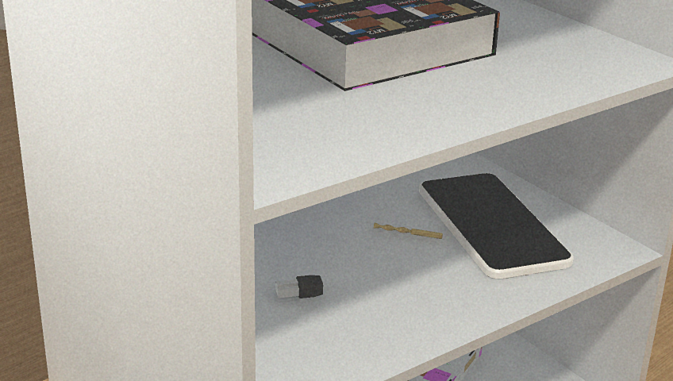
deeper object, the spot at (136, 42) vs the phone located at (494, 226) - The phone located at (494, 226).
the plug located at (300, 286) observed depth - 76.6 cm.
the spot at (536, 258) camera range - 81.2 cm.
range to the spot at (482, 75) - 74.2 cm.
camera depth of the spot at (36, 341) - 227.0 cm.
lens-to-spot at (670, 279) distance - 111.3 cm.
